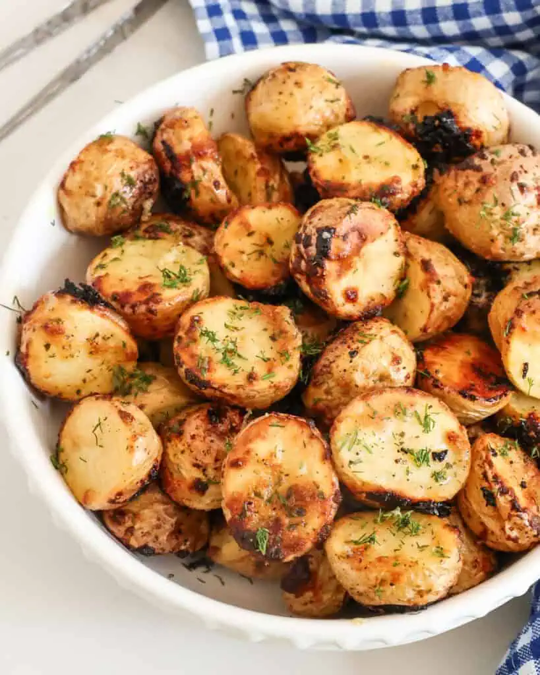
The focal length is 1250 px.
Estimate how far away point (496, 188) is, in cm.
44.8
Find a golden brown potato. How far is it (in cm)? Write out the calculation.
Location: (279, 488)
Edge pixels: (278, 414), (282, 561)
Apparent span = √((282 - 278)² + (561 - 414)²) = 147 px
Physical span ≈ 4.8 cm
Depth = focal length · physical span / apparent span = 1250 · 4.8 / 147 = 40.8 cm
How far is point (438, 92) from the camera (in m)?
0.48
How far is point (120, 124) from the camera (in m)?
0.48
